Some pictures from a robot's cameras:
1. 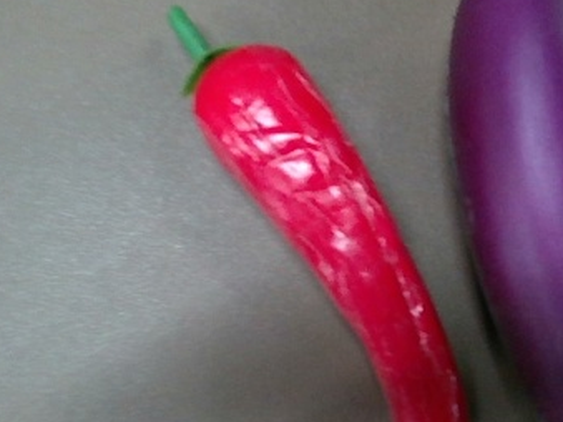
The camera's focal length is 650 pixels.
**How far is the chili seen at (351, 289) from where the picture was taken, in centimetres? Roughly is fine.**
16

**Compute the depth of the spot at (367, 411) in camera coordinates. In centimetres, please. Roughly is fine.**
17

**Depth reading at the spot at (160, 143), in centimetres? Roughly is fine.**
18

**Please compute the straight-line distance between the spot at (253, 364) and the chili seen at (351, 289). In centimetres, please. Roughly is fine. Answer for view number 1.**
3

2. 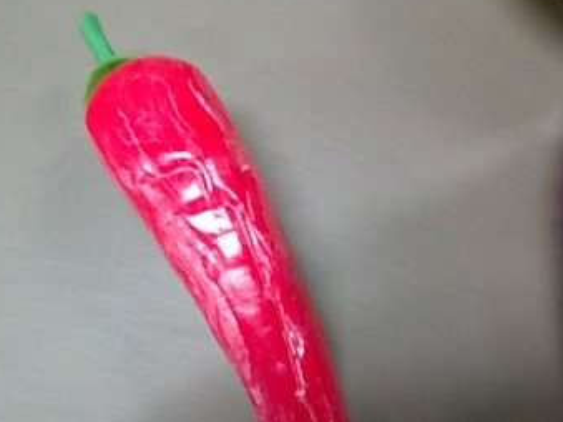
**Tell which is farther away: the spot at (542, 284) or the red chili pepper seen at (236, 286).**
spot at (542, 284)

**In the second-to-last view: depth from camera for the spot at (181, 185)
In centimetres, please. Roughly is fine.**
18

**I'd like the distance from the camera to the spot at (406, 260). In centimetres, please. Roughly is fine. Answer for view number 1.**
16

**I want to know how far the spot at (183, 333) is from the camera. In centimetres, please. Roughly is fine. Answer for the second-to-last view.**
17

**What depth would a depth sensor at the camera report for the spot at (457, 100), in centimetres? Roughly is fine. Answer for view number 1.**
17

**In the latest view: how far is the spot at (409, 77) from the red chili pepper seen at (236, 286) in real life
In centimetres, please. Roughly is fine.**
9

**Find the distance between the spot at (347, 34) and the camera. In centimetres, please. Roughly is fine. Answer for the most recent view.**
18

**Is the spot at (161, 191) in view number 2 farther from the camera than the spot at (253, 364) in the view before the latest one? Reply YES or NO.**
NO

